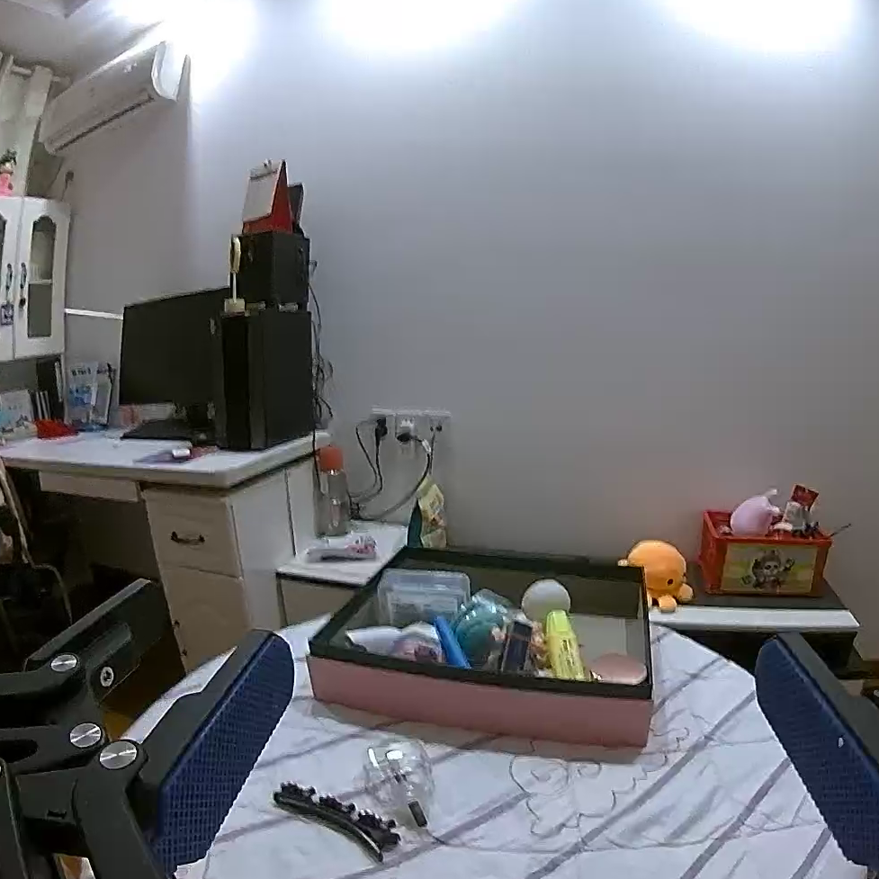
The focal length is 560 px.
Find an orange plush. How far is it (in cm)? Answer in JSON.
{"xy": [664, 568], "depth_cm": 124.9}
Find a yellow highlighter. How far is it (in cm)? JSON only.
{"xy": [564, 652], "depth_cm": 43.5}
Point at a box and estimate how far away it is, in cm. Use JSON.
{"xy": [609, 604], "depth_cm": 59.5}
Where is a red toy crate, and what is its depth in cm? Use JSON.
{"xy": [779, 563], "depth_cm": 128.4}
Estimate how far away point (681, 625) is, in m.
1.194
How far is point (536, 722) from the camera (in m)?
0.393
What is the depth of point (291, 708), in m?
0.408
